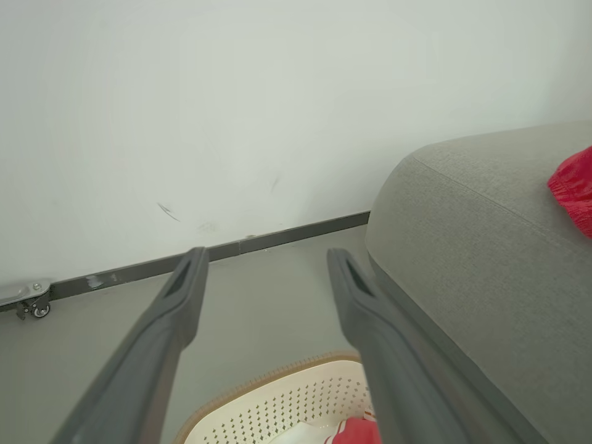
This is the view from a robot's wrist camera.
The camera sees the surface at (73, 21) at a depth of 447 millimeters.
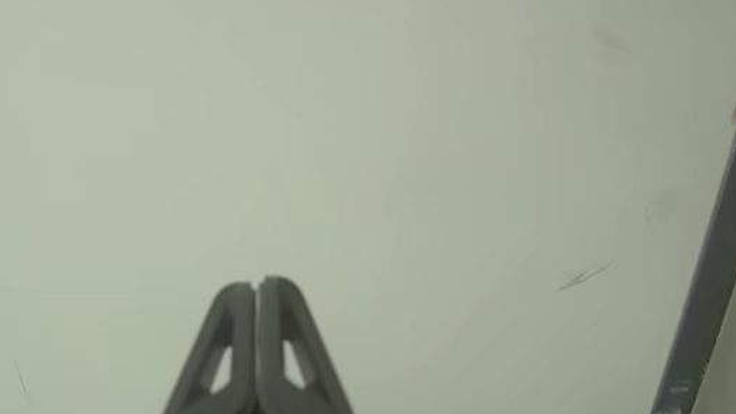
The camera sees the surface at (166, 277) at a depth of 792 millimeters.
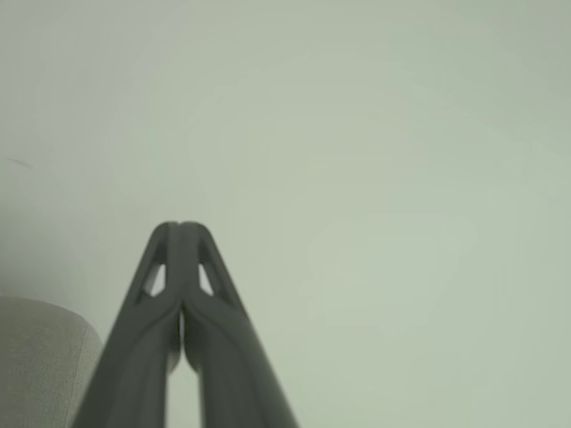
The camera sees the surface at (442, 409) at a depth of 1224 millimeters.
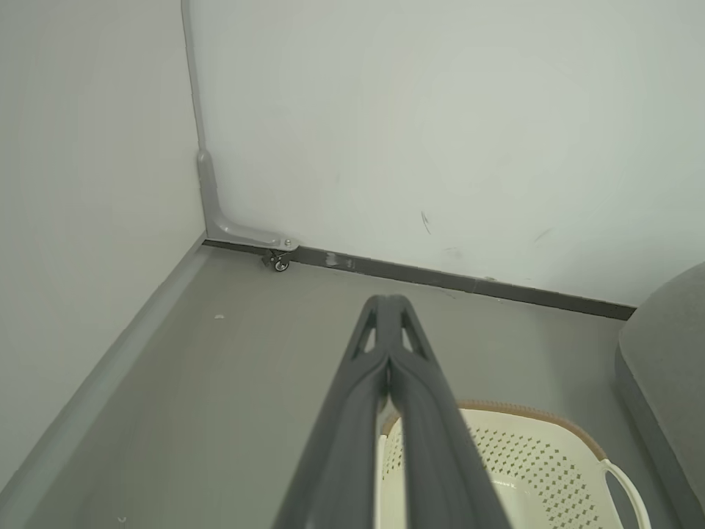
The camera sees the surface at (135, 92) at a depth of 569 millimeters.
